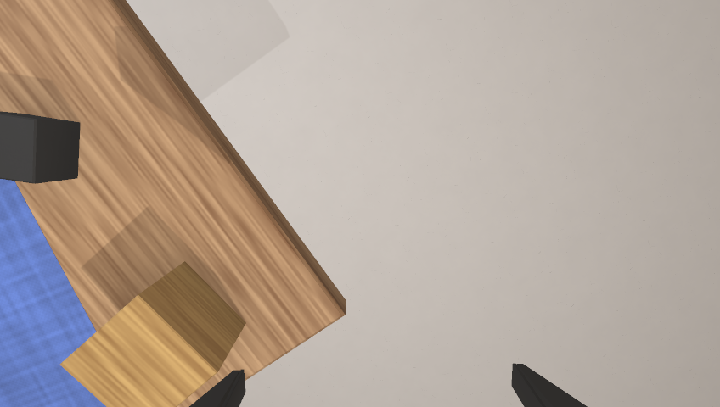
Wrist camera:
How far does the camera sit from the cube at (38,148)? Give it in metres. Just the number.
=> 0.209
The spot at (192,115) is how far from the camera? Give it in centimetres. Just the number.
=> 24.1
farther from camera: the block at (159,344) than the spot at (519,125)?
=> no
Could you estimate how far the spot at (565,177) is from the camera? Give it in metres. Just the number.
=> 1.009
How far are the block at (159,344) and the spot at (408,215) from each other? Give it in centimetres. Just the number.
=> 84.6
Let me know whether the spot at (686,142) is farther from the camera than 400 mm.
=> yes
